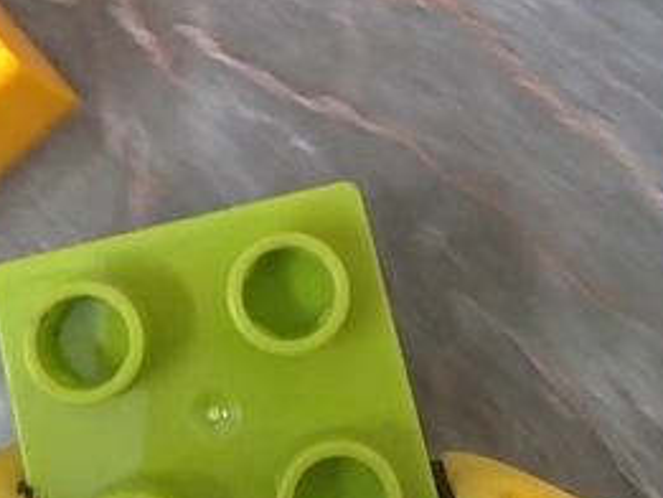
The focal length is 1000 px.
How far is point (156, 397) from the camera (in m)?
0.079
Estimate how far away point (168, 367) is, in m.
0.079
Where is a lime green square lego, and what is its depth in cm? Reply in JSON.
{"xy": [222, 440], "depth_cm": 7.8}
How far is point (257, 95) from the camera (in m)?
0.108
